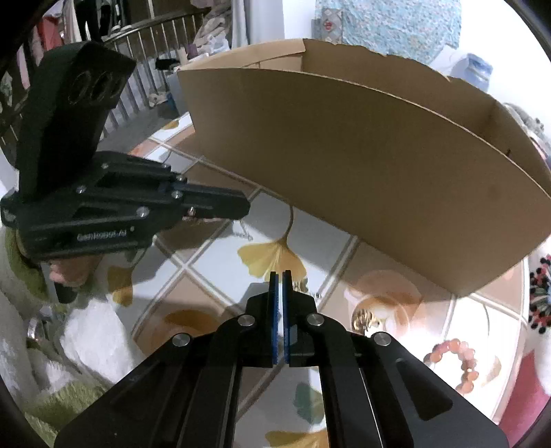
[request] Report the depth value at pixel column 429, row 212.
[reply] Roughly 9.4 centimetres.
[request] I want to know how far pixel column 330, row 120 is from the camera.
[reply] Roughly 9.5 centimetres.
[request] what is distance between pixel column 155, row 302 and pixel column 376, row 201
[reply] Roughly 17.2 centimetres.
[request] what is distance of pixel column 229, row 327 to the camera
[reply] Roughly 7.5 centimetres.
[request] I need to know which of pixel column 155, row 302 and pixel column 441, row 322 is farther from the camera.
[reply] Pixel column 155, row 302.
